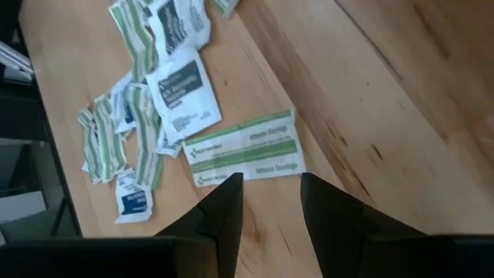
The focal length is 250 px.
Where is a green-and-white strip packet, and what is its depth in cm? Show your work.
Location: (255, 149)
Endpoints: (238, 125), (248, 179)
Apparent span = sqrt((248 - 238)**2 + (179 - 125)**2) = 55 px
True span ~ 3.4 cm
Distance from the camera = focal length * true span / apparent span = 250 * 3.4 / 55 = 15.5 cm
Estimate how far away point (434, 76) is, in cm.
9.7
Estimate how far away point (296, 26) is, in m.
0.13
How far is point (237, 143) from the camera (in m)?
0.16
